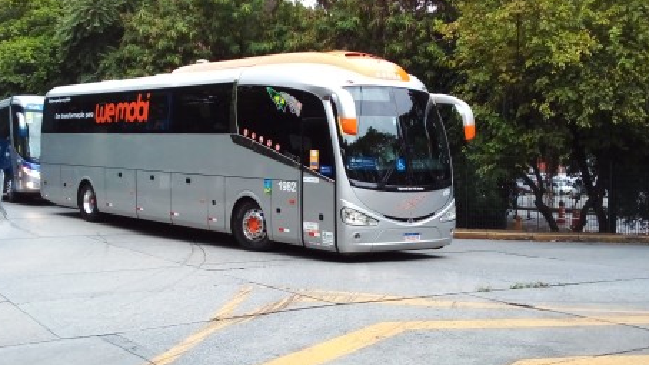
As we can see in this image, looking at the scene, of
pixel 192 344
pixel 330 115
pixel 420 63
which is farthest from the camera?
pixel 420 63

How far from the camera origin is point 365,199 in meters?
13.1

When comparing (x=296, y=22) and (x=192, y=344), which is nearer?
(x=192, y=344)

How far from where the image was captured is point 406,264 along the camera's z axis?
13530mm

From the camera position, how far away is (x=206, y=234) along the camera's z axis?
731 inches

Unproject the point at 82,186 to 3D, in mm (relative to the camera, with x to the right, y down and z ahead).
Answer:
(-6279, 112, 20828)

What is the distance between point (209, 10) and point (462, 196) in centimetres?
1014

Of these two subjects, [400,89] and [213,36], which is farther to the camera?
[213,36]

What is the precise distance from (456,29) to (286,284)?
10.2 m

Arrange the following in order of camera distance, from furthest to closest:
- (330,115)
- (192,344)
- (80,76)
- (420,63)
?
(80,76), (420,63), (330,115), (192,344)

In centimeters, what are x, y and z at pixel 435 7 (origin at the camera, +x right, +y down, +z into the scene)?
(307, -483, 2232)

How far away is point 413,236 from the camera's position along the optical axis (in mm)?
13622

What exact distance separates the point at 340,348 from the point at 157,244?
31.9 feet

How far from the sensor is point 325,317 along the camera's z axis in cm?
882

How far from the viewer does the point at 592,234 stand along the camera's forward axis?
1884 cm

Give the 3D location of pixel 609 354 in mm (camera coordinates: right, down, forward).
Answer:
(2531, 1523, 7113)

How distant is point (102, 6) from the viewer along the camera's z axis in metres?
29.4

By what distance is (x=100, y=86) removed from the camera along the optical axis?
19.7 meters

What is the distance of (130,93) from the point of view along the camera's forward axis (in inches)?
725

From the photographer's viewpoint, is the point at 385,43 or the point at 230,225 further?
the point at 385,43

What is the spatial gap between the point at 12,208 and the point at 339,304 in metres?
18.2

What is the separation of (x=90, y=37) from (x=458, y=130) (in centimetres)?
1568

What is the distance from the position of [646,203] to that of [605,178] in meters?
1.16
